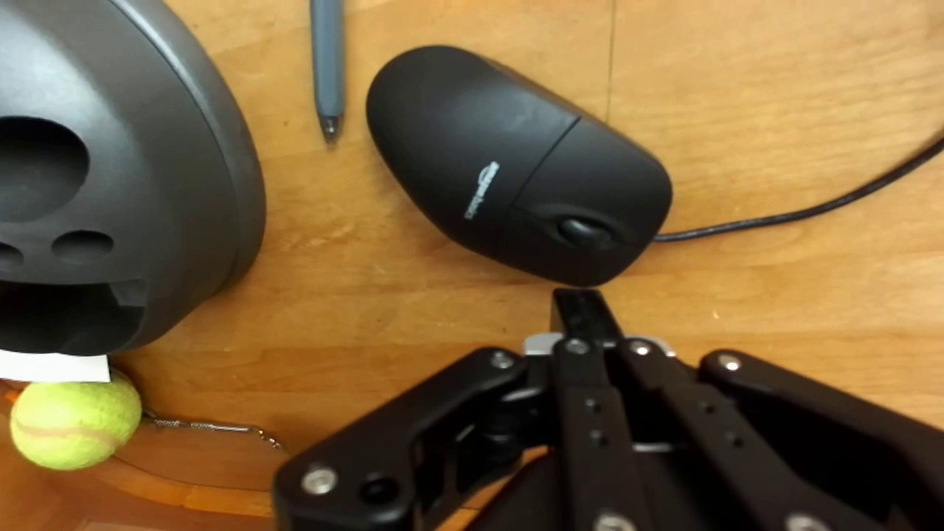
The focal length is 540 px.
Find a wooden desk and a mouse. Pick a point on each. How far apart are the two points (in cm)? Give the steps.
Wooden desk: at (781, 310), depth ≈ 19.7 cm
Mouse: at (508, 162), depth ≈ 16.2 cm
Difference across the image ≈ 11.2 cm
Depth difference = 19.7 − 16.2 = 3.5 cm
Total distance = √(difference across the image² + depth difference²) = √(11.2² + 3.5²) = 11.7 cm
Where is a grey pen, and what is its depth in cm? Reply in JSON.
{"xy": [327, 59], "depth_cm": 18.1}
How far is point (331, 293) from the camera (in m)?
0.259
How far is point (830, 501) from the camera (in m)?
0.073
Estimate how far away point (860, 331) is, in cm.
19.3
